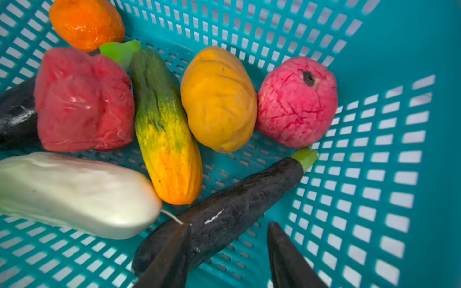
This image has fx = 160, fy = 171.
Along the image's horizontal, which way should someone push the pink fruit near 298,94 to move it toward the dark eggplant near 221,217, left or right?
left

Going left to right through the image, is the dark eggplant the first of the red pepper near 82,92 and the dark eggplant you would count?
no

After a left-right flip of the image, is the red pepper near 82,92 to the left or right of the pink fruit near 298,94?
right

